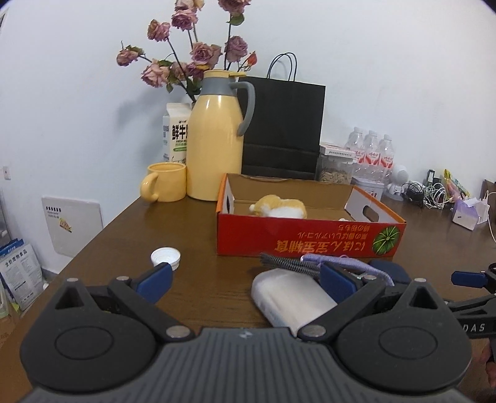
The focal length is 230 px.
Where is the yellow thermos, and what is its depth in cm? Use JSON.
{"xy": [217, 139], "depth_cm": 49.6}
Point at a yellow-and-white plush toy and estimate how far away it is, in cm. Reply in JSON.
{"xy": [279, 206], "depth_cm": 40.5}
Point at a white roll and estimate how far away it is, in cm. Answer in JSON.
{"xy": [291, 298], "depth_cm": 21.6}
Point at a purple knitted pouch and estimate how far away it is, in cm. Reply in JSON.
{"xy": [350, 262], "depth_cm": 23.9}
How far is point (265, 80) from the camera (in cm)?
58.7
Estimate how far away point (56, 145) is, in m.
0.747
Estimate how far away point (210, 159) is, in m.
0.510
